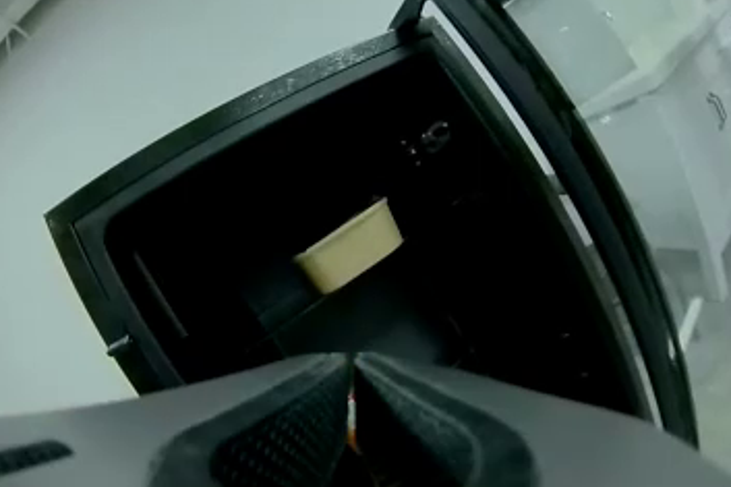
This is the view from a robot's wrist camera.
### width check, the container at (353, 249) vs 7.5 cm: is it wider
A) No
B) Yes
A) No

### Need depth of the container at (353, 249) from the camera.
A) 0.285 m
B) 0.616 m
A) 0.285 m

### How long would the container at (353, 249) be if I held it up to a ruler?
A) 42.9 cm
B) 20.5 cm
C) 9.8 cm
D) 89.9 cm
C) 9.8 cm

